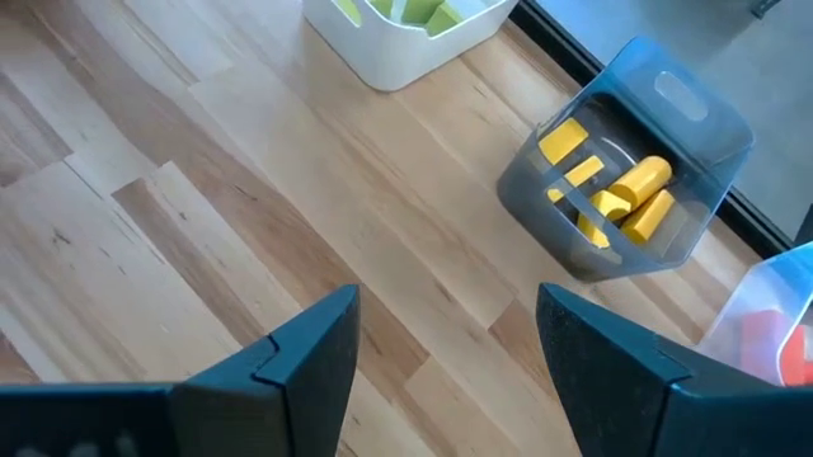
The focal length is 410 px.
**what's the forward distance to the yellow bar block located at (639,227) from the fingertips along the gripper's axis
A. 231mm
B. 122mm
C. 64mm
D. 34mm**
A.

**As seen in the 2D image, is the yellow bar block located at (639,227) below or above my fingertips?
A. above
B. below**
A.

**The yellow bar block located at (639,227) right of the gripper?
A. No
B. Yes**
B.

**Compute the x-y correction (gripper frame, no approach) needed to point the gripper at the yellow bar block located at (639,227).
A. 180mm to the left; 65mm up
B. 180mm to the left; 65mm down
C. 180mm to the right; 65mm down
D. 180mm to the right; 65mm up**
C.

